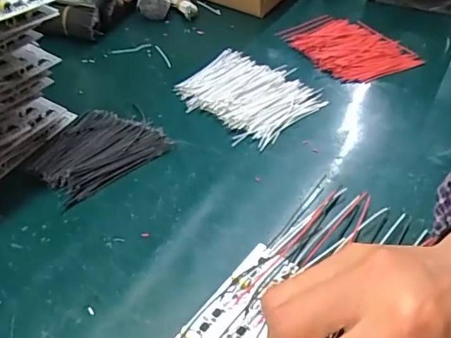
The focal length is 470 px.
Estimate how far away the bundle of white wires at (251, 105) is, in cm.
43.2
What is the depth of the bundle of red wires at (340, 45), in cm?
49.4
